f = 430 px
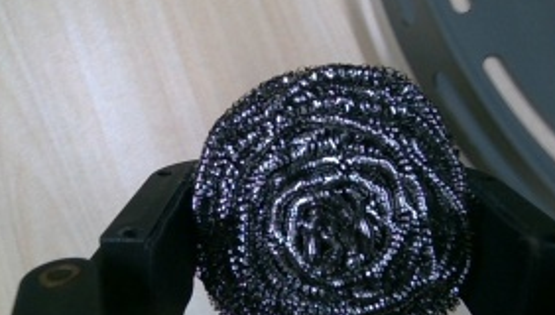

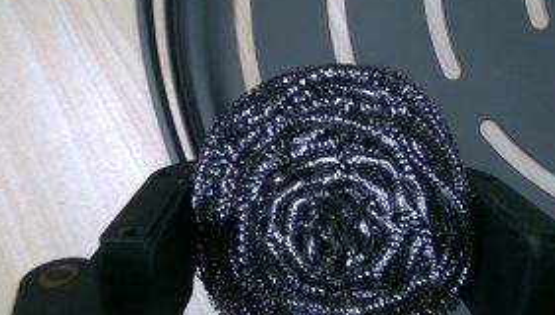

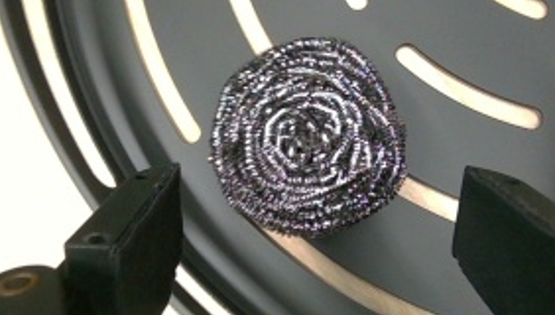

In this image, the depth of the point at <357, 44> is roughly sixteen centimetres.
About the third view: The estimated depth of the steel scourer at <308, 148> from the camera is twelve centimetres.
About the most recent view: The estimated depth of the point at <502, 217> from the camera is eight centimetres.
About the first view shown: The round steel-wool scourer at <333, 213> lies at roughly eight centimetres from the camera.
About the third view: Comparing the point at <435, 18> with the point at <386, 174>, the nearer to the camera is the point at <386, 174>.
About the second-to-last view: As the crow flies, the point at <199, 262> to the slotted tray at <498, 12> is sixteen centimetres.
